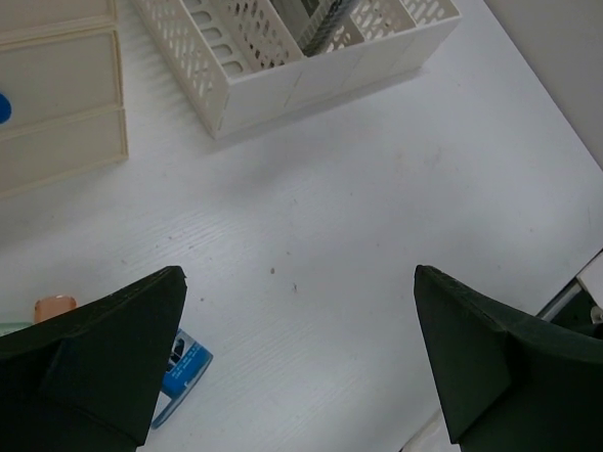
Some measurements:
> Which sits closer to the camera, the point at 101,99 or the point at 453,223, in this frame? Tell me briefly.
The point at 101,99 is closer to the camera.
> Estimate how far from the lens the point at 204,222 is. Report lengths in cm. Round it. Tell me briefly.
That's 38 centimetres.
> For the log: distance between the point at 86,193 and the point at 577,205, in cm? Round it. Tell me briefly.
63 centimetres or so.
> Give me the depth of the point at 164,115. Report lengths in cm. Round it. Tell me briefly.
The depth is 40 centimetres.
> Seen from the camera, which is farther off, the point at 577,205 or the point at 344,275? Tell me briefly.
The more distant is the point at 577,205.
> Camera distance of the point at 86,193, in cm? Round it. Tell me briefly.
Close to 35 centimetres.
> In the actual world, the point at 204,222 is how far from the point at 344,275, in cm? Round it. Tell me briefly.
roughly 15 centimetres
